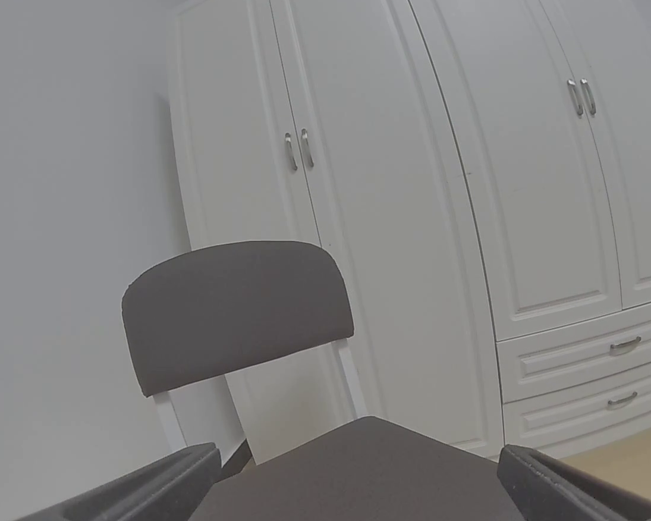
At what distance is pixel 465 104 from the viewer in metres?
0.718

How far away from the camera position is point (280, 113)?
2.731 ft

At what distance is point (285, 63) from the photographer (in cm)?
82.6

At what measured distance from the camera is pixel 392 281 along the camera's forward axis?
776mm

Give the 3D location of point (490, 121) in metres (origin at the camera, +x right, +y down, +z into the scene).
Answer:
(0.417, -0.371, 0.705)

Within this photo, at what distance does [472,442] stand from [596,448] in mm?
442

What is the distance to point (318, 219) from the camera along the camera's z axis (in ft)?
2.678

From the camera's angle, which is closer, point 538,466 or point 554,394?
point 538,466

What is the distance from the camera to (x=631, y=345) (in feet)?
1.972

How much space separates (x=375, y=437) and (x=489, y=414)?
0.482 meters

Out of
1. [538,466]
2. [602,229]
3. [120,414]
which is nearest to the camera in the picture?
[538,466]

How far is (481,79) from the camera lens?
0.705m

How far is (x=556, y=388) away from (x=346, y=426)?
2.052 ft

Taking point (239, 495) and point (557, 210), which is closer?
point (239, 495)

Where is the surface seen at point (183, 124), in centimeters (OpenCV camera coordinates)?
(-45.0, -43.6, 90.9)

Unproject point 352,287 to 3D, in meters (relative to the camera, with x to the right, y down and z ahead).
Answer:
(0.071, 0.070, 0.798)

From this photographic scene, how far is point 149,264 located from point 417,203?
2.884 feet

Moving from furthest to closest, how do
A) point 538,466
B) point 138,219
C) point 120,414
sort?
point 138,219 → point 120,414 → point 538,466

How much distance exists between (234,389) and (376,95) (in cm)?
93.6

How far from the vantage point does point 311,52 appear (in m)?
0.808

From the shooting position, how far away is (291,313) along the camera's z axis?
52.5 centimetres

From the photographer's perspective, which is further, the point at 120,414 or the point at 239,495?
the point at 120,414

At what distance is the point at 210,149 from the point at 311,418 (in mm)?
850
